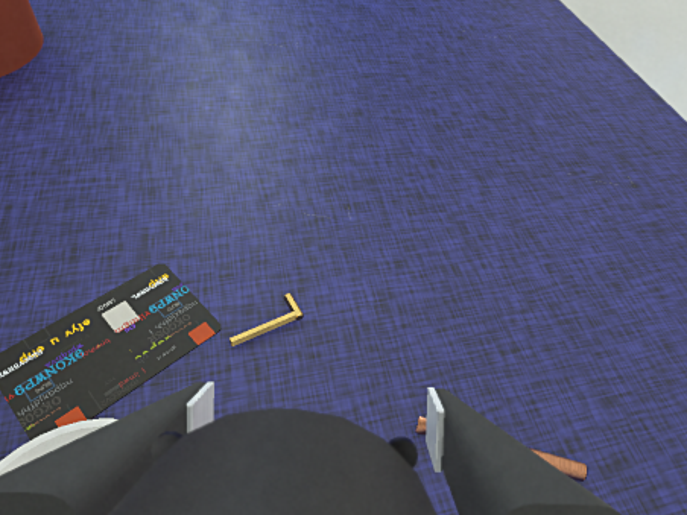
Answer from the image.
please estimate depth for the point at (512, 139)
The camera depth at the point at (512, 139) is 35.6 cm.

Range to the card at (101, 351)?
The card at (101, 351) has a depth from the camera of 23.4 cm.

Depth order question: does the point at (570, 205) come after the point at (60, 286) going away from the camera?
yes

